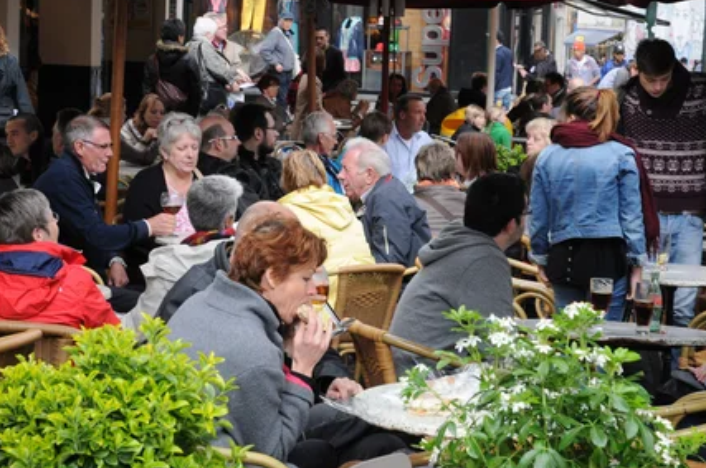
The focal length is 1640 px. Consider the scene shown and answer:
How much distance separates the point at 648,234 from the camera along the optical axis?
8445 mm

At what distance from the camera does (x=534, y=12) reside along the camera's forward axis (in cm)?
4987

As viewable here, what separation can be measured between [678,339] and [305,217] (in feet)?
7.76

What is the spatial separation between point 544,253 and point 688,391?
2349mm

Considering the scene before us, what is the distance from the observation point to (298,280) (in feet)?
15.7

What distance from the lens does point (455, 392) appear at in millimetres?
5150

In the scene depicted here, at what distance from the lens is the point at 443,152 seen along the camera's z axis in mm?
9670

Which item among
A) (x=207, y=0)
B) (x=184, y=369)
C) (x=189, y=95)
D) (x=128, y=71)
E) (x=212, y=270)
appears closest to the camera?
(x=184, y=369)

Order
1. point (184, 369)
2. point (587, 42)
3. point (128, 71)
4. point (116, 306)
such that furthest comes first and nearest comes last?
point (587, 42) > point (128, 71) > point (116, 306) > point (184, 369)

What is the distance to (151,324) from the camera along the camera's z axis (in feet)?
12.7

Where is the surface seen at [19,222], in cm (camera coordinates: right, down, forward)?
(-128, -4, 630)

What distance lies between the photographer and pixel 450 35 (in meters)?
32.6

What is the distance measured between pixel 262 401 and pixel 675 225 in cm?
513

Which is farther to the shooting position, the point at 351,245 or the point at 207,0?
the point at 207,0

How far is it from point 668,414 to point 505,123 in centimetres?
1238

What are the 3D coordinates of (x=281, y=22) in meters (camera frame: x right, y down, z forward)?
(-1.02, -3.02, 23.42)

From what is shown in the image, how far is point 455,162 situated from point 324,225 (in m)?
1.75

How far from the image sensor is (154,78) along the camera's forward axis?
1566cm

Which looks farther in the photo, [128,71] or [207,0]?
[207,0]

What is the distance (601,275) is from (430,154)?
63.7 inches

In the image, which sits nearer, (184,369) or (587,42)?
(184,369)

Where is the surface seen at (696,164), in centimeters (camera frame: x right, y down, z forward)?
(188, -38, 904)

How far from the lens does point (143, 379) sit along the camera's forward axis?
3.55 m
